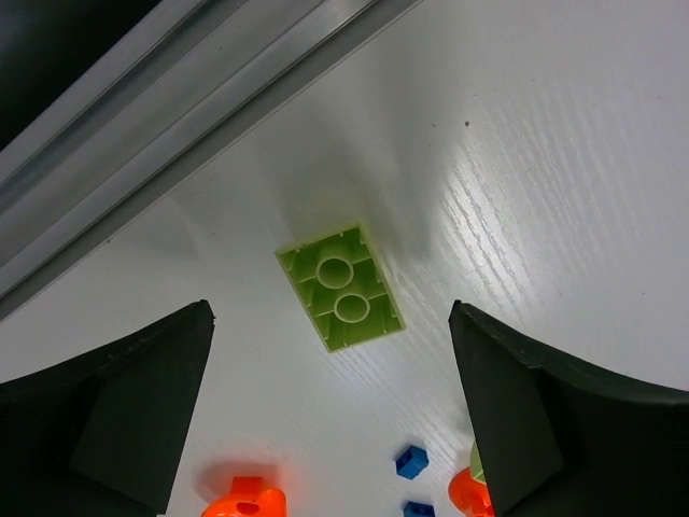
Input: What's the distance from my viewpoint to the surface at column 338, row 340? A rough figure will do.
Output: 16 cm
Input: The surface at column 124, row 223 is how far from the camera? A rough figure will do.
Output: 16 cm
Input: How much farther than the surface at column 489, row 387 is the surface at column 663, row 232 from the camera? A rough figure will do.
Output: 6 cm
